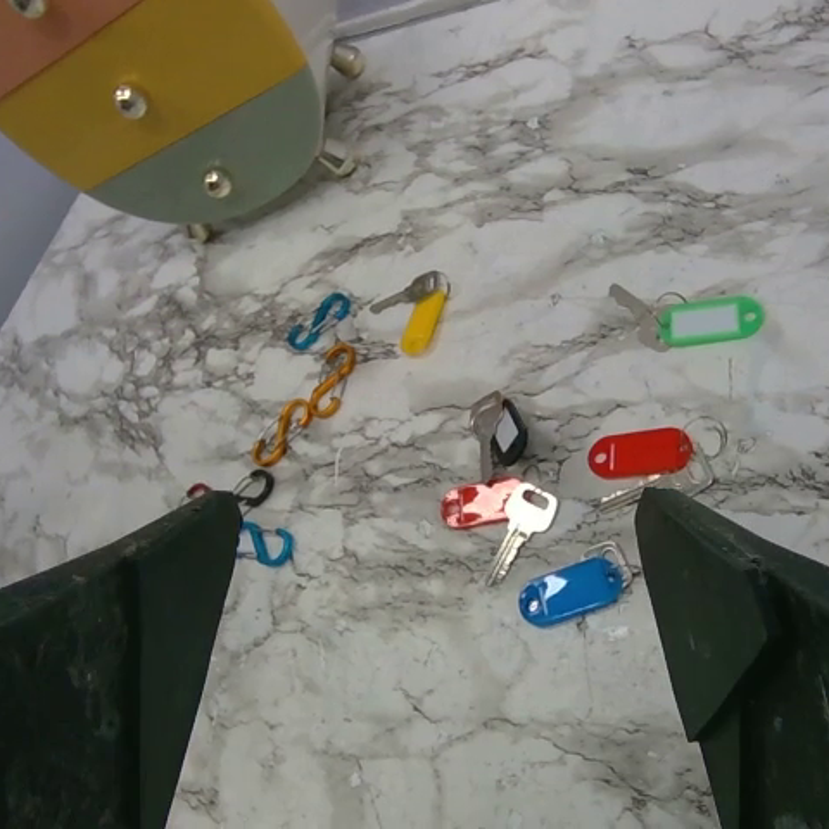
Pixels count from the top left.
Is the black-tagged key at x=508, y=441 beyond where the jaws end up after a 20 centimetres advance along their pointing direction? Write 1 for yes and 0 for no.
0
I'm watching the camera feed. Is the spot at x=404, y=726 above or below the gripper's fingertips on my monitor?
The spot at x=404, y=726 appears below the gripper's fingertips in the photo.
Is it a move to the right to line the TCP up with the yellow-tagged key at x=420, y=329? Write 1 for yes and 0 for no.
0
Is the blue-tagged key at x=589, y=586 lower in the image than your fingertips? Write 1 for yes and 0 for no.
1.
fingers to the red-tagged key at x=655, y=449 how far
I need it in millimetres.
Around 189 millimetres, I'd say.
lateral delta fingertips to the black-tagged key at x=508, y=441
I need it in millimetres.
That's 29 millimetres to the right.
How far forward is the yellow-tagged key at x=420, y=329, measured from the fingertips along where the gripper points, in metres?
Around 0.227 metres to go.
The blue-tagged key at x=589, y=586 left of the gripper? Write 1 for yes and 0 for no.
0
